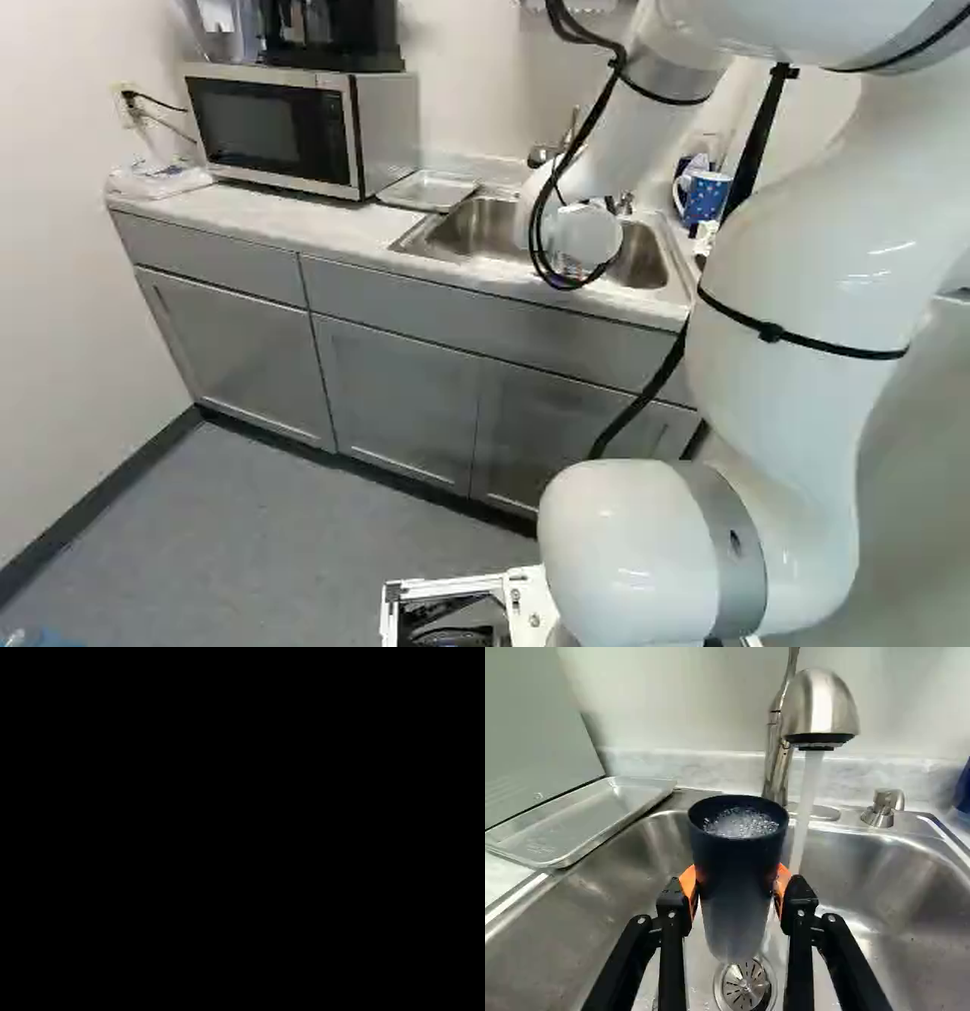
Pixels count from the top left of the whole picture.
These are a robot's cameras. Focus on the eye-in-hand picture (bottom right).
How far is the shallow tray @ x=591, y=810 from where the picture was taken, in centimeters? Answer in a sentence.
The estimated depth of the shallow tray @ x=591, y=810 from the camera is 41.1 cm.
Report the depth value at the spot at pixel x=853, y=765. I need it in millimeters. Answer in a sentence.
The spot at pixel x=853, y=765 appears at a camera distance of 366 mm.
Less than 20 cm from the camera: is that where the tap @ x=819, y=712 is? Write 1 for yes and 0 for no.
1
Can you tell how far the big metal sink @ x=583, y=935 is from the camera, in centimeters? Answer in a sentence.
The z-distance from the camera to the big metal sink @ x=583, y=935 is 28.1 cm.
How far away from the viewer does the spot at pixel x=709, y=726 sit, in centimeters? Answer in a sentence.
The spot at pixel x=709, y=726 sits 42.1 cm from the camera.
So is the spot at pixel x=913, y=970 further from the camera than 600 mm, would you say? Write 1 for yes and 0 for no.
0
